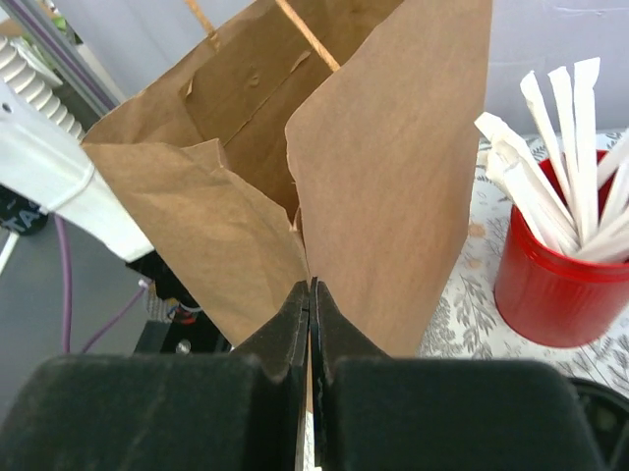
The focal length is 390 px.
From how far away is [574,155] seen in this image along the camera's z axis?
29.0 cm

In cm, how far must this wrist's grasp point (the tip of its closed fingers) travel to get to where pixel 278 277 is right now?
2.2

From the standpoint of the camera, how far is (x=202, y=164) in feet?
0.444

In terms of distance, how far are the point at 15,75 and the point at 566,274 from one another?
721 millimetres

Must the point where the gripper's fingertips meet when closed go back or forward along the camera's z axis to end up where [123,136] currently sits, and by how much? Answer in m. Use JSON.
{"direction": "forward", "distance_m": 0.024}

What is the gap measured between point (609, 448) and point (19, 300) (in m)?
0.757

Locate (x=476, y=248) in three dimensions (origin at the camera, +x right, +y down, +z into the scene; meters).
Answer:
(0.185, 0.010, 0.442)

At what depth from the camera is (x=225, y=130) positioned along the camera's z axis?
0.736 feet

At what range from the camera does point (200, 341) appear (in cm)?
47.2

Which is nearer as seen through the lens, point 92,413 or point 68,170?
point 92,413

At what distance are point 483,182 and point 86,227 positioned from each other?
0.452m

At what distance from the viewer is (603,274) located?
250 mm

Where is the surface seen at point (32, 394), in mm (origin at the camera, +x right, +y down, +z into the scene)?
(-23, 13, 32)

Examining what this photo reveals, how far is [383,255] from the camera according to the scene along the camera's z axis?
21.3cm

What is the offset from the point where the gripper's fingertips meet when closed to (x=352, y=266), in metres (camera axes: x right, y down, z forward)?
(0.019, -0.006, 0.035)

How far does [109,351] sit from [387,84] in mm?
501

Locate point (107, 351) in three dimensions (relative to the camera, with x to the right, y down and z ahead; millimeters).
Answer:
(-274, 148, 507)

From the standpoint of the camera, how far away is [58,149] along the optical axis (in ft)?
1.019

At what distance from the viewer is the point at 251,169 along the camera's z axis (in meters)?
0.251

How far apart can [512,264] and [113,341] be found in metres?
0.490

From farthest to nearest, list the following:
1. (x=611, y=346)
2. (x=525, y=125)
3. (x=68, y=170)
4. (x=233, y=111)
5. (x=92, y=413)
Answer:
1. (x=525, y=125)
2. (x=611, y=346)
3. (x=68, y=170)
4. (x=233, y=111)
5. (x=92, y=413)

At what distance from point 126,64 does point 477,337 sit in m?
0.638

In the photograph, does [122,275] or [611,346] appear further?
[122,275]

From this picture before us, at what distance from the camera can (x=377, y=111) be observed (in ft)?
0.567

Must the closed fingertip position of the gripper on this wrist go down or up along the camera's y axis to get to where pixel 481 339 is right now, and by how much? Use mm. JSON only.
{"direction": "down", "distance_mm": 81}

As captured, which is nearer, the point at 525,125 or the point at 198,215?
the point at 198,215

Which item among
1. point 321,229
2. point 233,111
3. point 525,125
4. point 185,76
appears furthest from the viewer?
point 525,125
